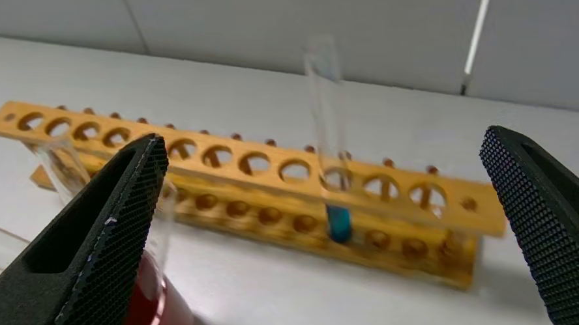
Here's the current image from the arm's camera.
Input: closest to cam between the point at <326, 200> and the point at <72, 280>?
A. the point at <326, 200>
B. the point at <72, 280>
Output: B
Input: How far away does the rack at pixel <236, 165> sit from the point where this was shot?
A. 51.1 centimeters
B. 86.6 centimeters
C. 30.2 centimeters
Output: C
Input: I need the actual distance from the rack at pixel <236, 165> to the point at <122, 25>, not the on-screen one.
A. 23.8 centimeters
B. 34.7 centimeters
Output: B
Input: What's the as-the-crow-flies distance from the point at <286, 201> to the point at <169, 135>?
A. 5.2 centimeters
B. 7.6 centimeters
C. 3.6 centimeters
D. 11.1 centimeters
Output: D
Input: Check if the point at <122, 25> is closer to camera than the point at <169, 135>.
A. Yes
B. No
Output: B
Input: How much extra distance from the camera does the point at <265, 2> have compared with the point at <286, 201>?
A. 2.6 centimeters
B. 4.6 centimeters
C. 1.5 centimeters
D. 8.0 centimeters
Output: D
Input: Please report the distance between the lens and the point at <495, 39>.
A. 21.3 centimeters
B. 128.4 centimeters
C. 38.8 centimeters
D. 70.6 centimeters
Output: C
